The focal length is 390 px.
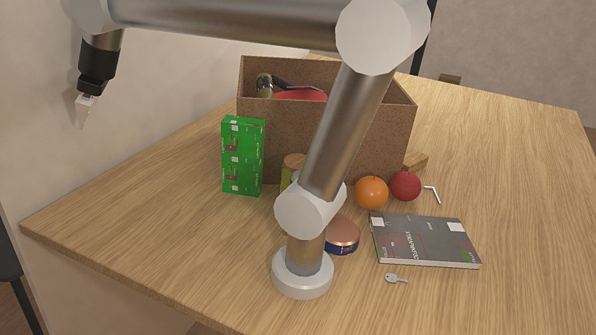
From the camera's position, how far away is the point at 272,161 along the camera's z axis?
91.9 centimetres

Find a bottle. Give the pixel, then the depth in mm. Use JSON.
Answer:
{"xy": [264, 86], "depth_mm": 948}

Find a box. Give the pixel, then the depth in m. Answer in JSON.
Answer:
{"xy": [242, 155], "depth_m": 0.848}

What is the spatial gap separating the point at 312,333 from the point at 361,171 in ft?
1.445

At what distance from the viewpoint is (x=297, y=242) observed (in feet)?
2.082

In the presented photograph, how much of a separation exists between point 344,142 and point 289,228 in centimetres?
17.6

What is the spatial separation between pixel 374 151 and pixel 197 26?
51.7 cm

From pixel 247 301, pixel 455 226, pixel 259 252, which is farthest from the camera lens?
pixel 455 226

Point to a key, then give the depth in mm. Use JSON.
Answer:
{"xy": [394, 278], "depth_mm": 726}

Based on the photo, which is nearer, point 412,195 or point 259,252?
point 259,252

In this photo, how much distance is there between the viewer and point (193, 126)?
3.837 feet

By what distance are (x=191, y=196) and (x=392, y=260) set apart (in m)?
0.455

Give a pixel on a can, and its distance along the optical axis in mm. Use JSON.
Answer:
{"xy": [342, 236], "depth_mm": 764}

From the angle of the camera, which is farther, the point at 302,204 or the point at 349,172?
the point at 349,172

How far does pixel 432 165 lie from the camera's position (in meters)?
1.095

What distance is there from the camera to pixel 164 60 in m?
1.022

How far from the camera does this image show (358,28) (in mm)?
420

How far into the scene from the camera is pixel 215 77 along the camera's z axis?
125.4 centimetres

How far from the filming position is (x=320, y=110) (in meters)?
0.857

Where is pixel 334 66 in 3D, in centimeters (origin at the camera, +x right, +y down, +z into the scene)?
(10.3, -28.5, 111.1)

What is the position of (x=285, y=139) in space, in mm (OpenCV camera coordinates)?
(-29, -64, 889)
